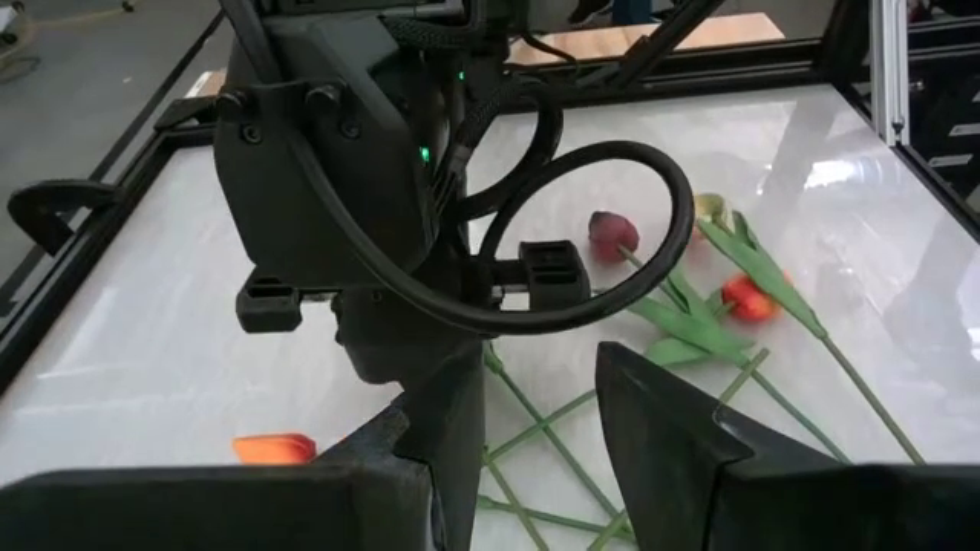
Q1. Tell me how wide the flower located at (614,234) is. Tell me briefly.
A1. Close to 0.04 metres.

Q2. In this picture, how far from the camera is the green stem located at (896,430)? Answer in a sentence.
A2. It's roughly 0.28 metres from the lens.

